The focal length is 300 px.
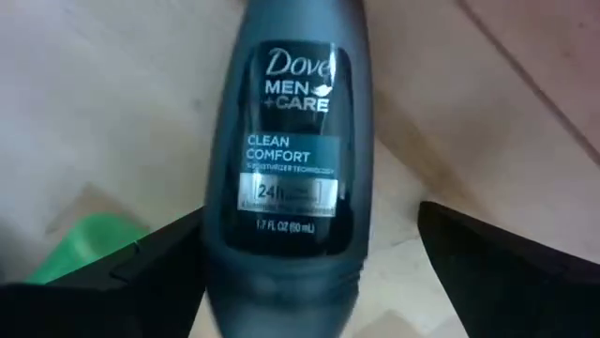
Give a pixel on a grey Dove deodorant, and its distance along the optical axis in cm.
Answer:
[284, 149], 7.7 cm

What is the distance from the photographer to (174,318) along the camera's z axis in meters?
0.07

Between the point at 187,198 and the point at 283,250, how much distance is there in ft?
0.20

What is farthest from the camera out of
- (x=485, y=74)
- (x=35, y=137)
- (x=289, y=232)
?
(x=35, y=137)

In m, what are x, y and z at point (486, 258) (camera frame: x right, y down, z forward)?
(0.047, 0.022, 0.076)

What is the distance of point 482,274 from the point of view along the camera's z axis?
77mm

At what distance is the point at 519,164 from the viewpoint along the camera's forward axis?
0.10 metres

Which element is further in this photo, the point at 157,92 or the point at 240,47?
the point at 157,92

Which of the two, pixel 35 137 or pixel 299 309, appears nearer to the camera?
pixel 299 309

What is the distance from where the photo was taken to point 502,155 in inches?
4.11

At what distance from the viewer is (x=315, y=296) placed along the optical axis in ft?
0.26

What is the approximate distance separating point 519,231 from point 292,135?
0.316 feet

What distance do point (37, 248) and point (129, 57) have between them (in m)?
0.10

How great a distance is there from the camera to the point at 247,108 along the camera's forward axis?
7.9 cm

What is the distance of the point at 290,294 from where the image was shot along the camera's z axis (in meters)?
0.08

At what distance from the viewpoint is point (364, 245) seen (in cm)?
8.6

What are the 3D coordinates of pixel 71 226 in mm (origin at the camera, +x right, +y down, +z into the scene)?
(-97, 25, 130)

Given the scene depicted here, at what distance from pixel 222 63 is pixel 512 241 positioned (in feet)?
0.33
